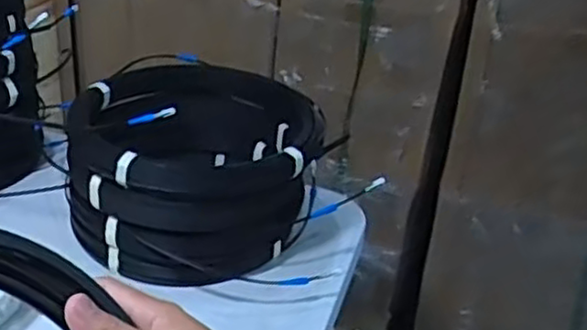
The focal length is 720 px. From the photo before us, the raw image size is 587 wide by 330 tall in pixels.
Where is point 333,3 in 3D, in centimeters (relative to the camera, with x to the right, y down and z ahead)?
(6.8, -30.6, 145.0)

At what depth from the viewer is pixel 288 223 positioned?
2.776ft

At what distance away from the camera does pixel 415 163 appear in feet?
5.02

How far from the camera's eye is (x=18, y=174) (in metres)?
0.96

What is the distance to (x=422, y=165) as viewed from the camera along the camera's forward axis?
1529 millimetres

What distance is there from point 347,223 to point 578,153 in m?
0.64

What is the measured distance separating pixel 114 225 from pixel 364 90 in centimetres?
84.5

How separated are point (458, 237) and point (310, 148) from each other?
33.35 inches

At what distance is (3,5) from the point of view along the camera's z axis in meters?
0.90

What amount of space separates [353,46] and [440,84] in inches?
6.99

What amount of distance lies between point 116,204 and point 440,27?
0.85 m

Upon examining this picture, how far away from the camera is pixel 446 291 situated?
1656 millimetres

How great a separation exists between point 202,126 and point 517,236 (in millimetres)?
805

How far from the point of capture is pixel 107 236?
30.31 inches

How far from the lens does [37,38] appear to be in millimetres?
1644

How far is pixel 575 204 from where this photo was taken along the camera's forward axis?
57.32 inches

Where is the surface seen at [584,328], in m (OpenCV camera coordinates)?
(0.585, 0.342, 1.598)

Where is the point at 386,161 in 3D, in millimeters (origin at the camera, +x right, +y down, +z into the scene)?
(183, -3, 1546)
